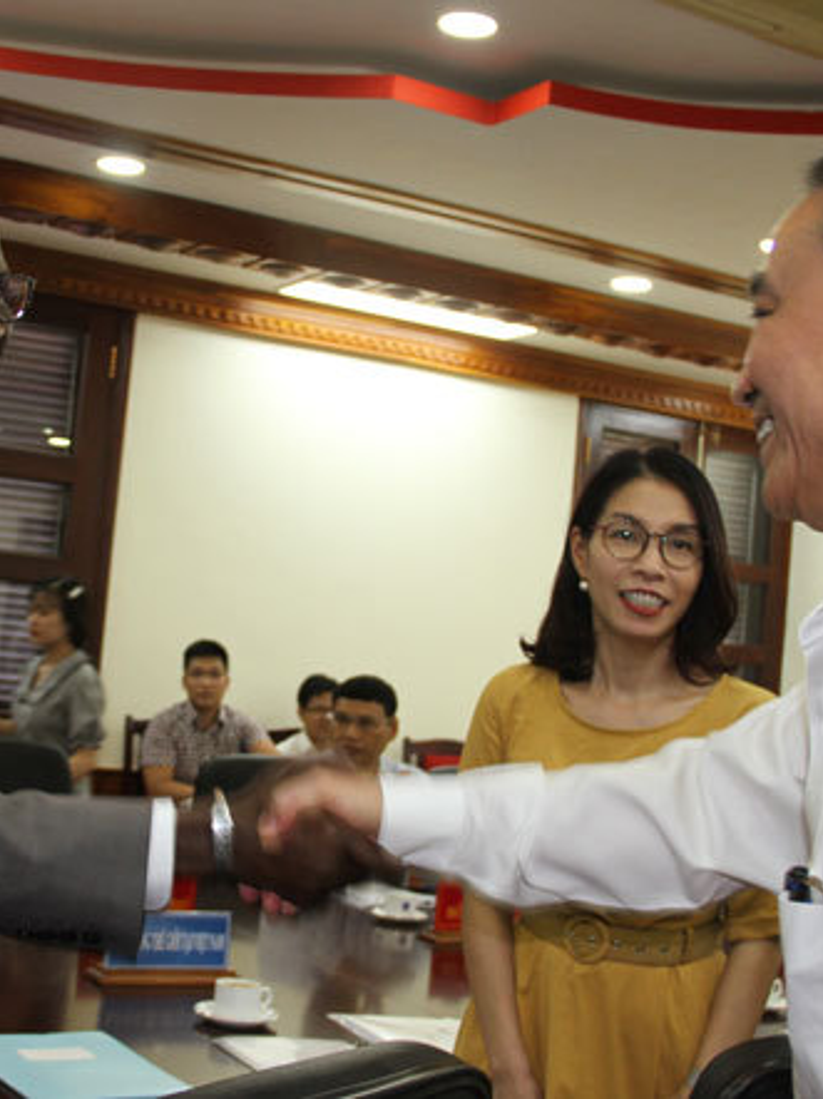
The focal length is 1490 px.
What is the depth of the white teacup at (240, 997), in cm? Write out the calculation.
Edge pixels: (212, 1000), (273, 1000)
Physical span ≈ 9.3 cm
Span in pixels = 273 - 212 = 61 px
Depth = focal length × physical span / span in pixels = 1490 × 9.3 / 61 = 227.2 cm
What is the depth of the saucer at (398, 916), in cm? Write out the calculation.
Edge pixels: (368, 915), (430, 919)
Physical span ≈ 13.6 cm
Span in pixels = √((430 - 368)² + (919 - 915)²) = 62 px
Depth = focal length × physical span / span in pixels = 1490 × 13.6 / 62 = 326.8 cm
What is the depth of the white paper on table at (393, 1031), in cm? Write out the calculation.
Edge pixels: (327, 1019), (460, 1024)
Physical span ≈ 21.0 cm
Span in pixels = √((460 - 327)² + (1024 - 1019)²) = 133 px
Depth = focal length × physical span / span in pixels = 1490 × 21.0 / 133 = 235.3 cm
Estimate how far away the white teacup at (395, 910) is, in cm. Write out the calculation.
Edge pixels: (370, 911), (426, 917)
Physical span ≈ 12.3 cm
Span in pixels = √((426 - 370)² + (917 - 911)²) = 56 px
Depth = focal length × physical span / span in pixels = 1490 × 12.3 / 56 = 327.3 cm
